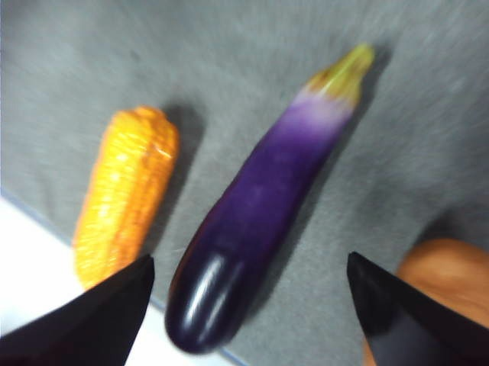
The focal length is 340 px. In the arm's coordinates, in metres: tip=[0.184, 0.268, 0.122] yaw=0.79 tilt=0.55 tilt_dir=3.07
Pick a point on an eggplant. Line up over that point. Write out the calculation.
Eggplant: pixel (263, 205)
Where the gripper would land: (309, 235)
Error right in the picture ~ -0.017 m
Error up in the picture ~ 0.018 m
Picture right, in the arm's axes = (cos(yaw), sin(yaw)) = (cos(0.79), sin(0.79)) = (0.704, 0.710)
Picture up, in the arm's axes = (-sin(yaw), cos(yaw)) = (-0.710, 0.704)
Move = error right * picture right + error up * picture up = -0.017 * (0.704, 0.710) + 0.018 * (-0.710, 0.704) = (-0.025, 0.001) m
Target = tip + move = (0.184, 0.268) + (-0.025, 0.001) = (0.159, 0.269) m
Distance to move = sqrt((-0.025)**2 + 0.001**2) = 0.025 m
Lined up before moving (within 0.02 m)? 0.025 >= 0.02, so no
